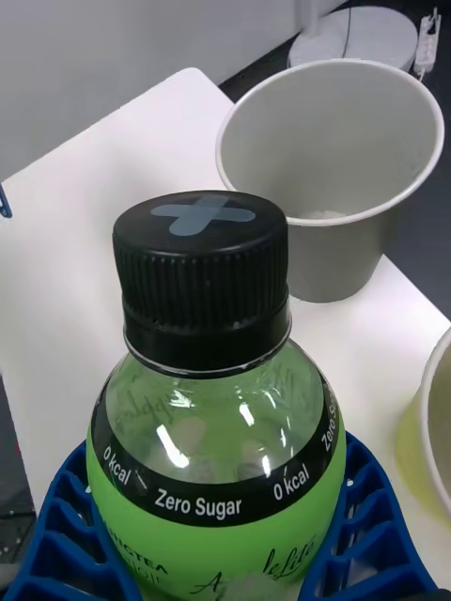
farther from lens, the surface at (303, 244) or the surface at (388, 266):
The surface at (388, 266)
depth of the surface at (388, 390):
18.0 in
true distance the surface at (388, 390) to the surface at (303, 244):
9.1 in
true distance the surface at (388, 266) to the surface at (368, 316):
3.3 in
camera-to-surface at (63, 247) distance:
26.8 in
